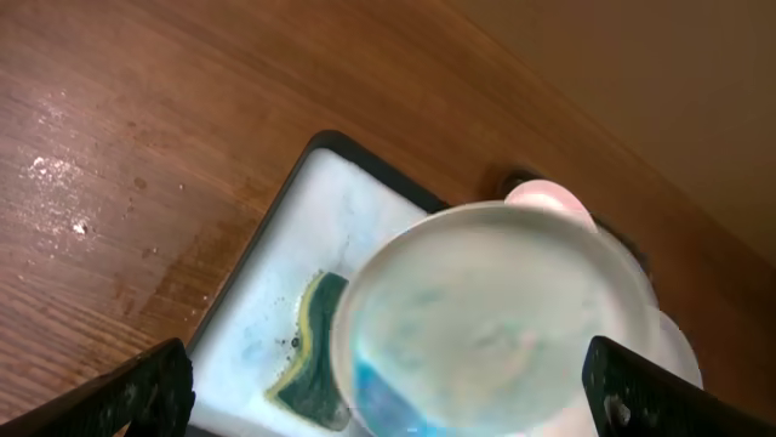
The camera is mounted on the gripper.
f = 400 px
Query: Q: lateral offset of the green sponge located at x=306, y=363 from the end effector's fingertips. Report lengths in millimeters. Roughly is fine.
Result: 71 to the left
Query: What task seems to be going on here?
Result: Washing or wiping dishes
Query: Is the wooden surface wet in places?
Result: Yes, there are wet patches and drops
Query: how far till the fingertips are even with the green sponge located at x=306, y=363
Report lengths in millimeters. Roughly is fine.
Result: 178
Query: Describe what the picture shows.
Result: Between two black gripper fingers, a pale round dish with bluish smears sits over a dark-edged white tray holding a green and yellow sponge, on a brown wooden surface with wet spots.
